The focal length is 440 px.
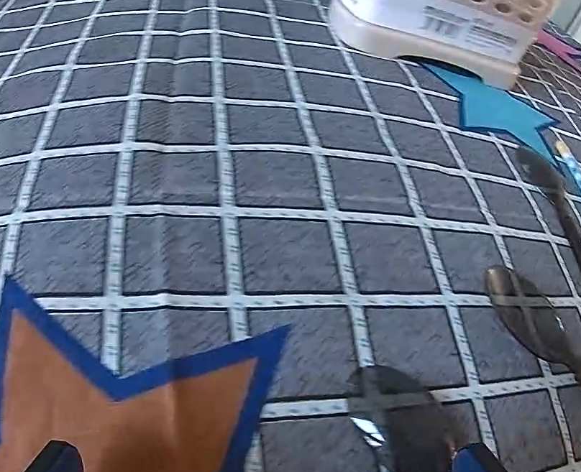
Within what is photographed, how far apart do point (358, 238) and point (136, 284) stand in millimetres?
88

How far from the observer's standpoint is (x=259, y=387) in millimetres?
132

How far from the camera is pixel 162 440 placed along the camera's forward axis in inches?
4.51

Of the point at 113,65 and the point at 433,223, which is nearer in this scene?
the point at 433,223

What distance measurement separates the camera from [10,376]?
11.5 centimetres

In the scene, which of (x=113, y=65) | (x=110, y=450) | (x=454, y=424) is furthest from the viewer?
(x=113, y=65)

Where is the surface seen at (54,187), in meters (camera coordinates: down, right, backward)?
(-0.024, -0.096, -0.165)

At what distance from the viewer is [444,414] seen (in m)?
0.14

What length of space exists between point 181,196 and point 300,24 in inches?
7.63

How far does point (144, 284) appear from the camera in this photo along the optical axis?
0.478ft

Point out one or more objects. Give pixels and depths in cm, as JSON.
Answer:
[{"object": "white utensil holder", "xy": [449, 3], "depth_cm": 26.1}, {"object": "grey checked cloth", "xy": [153, 128], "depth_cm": 19.5}]

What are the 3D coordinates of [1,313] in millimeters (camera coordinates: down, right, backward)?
(23, -99, -127)

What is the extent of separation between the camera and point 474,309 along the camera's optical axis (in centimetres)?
17.1

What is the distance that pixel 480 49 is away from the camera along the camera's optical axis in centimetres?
29.2

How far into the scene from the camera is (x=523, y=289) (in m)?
0.19

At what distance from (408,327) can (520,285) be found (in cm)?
7.1

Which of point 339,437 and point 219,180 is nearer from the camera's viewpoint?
point 339,437

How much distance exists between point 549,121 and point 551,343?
22.1 cm
